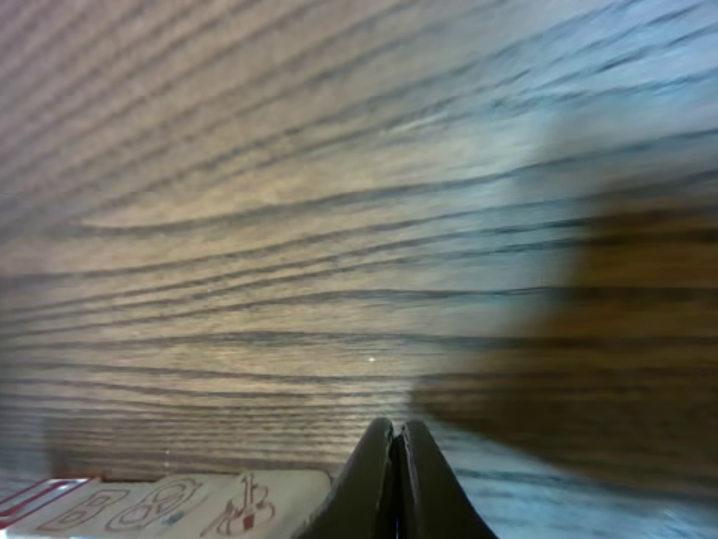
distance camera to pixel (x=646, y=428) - 9 centimeters.
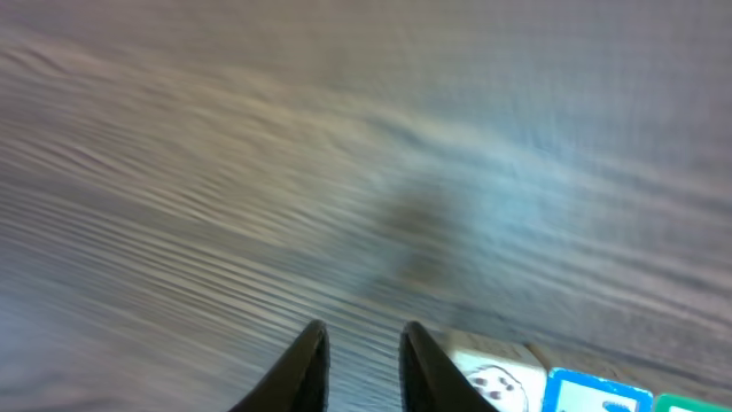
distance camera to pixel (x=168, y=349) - 17 centimeters.
